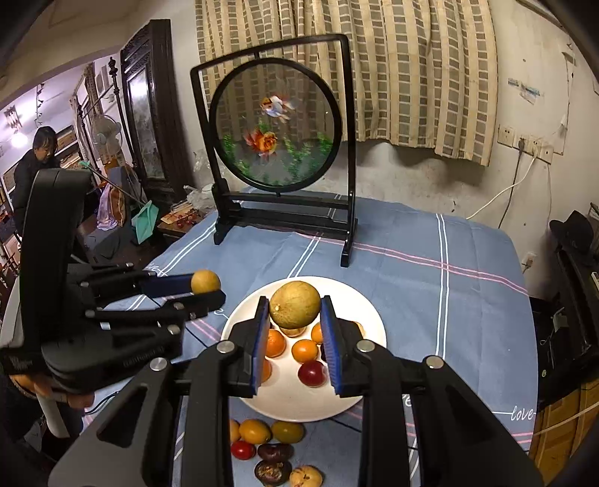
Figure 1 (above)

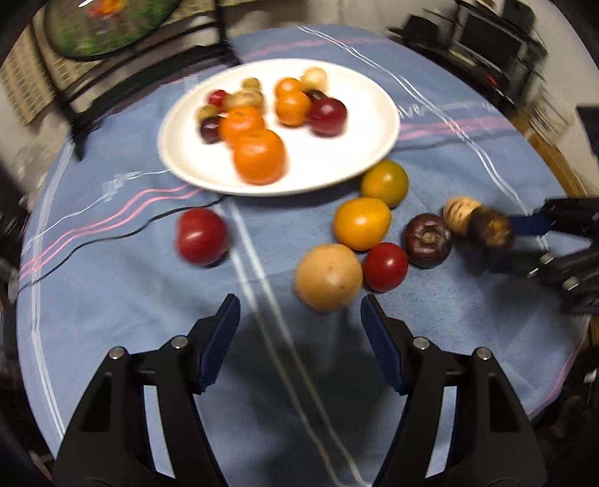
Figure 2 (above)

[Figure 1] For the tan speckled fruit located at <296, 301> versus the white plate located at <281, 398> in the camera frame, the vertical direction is up.
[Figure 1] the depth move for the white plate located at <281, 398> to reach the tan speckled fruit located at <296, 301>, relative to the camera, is closer
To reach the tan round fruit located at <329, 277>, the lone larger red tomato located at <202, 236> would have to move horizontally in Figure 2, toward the right.
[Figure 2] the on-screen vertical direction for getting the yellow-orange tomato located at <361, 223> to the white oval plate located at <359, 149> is up
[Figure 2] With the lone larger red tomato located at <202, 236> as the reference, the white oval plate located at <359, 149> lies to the right in the picture.
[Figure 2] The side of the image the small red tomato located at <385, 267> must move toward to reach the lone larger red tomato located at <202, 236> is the left.
